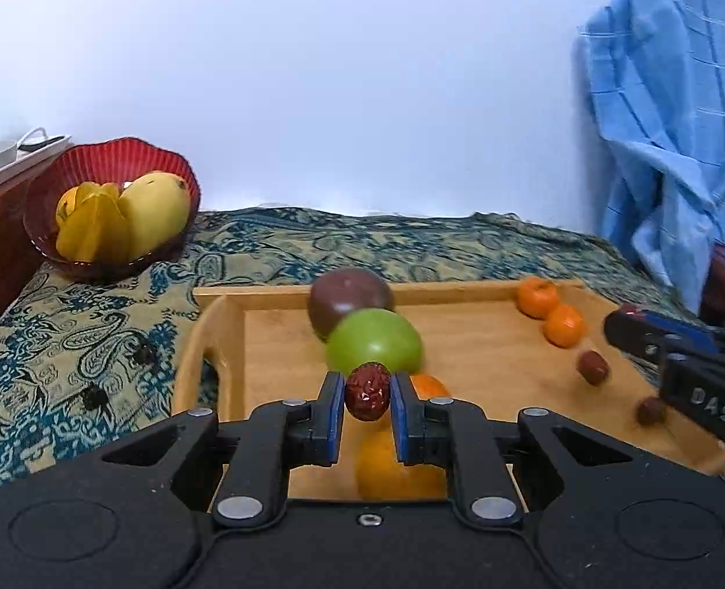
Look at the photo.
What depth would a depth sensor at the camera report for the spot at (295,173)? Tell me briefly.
About 659 mm from the camera.
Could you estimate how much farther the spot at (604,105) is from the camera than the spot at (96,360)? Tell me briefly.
Roughly 338 mm farther from the camera.
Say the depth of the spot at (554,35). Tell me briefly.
Its depth is about 609 mm.
